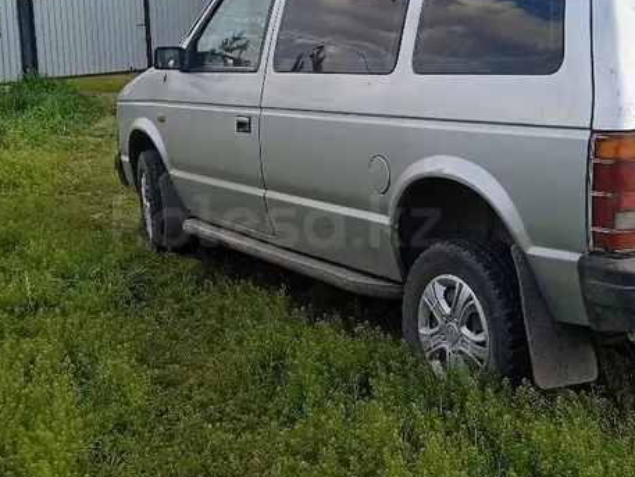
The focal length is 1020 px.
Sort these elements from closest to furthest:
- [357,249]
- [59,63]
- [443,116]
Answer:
[443,116] → [357,249] → [59,63]

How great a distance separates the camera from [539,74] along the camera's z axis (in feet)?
11.8

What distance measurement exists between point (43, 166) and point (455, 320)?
255 inches

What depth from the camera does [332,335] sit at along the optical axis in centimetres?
449

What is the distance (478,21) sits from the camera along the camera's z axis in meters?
3.91

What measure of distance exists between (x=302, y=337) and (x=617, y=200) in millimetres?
1790

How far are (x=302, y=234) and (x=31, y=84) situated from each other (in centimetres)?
1020

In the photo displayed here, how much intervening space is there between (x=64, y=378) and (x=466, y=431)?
171cm

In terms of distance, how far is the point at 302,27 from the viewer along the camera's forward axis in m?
4.98

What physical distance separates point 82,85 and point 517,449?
1563cm

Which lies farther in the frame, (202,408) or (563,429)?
(202,408)

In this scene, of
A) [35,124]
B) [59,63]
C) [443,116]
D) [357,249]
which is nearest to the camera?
[443,116]

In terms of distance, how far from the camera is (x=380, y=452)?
3.53 meters

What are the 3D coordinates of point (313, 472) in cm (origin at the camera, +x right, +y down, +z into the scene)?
(-1, 79, 347)

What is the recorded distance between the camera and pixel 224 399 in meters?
4.28

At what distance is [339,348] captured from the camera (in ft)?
14.2

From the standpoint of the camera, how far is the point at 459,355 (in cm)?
407

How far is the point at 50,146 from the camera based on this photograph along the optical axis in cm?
1132

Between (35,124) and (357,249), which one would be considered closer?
(357,249)

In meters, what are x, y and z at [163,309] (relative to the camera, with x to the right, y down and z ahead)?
(-0.84, 0.38, 5.49)

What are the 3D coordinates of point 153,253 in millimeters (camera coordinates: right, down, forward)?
(-1070, 100, 6595)

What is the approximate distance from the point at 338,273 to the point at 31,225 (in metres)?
3.15

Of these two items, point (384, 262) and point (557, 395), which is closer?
point (557, 395)
